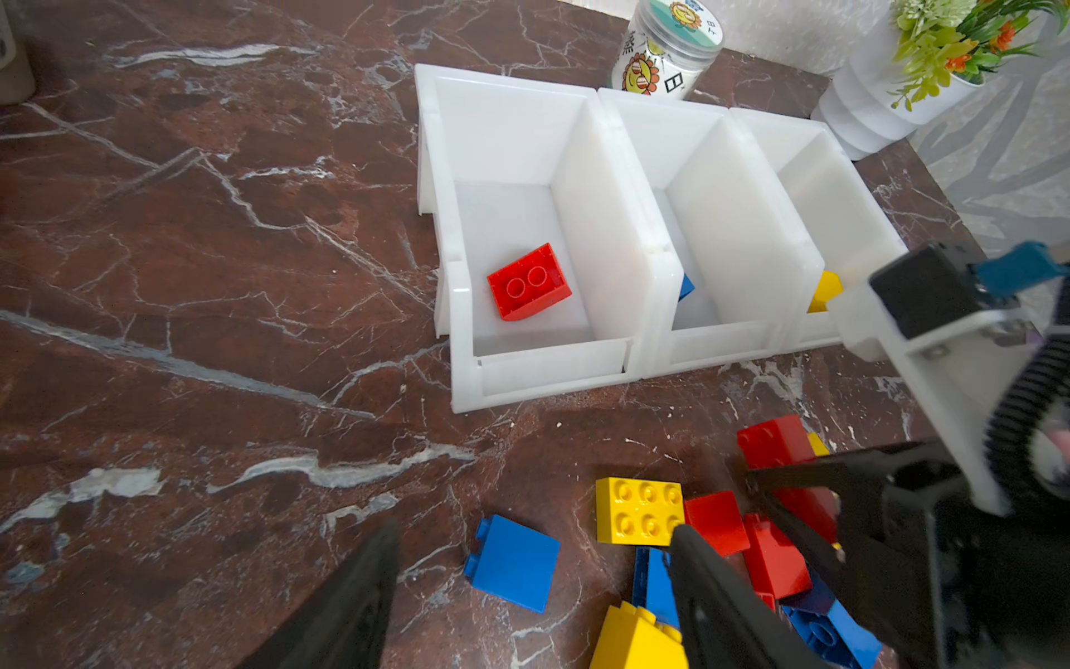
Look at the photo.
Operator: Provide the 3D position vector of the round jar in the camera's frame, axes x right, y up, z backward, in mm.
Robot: 118, 230, -313
